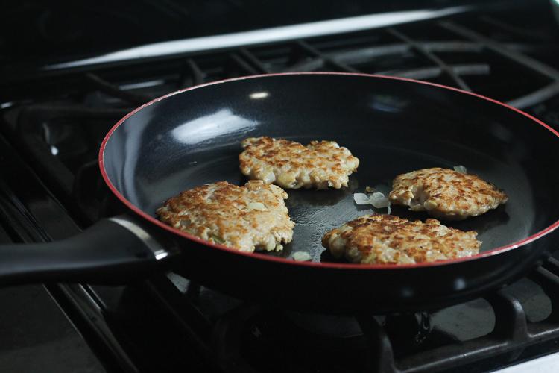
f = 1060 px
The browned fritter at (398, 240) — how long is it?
8.5 cm
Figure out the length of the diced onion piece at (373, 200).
2.2 cm
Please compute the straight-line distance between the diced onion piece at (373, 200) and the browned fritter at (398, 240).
8.3 cm
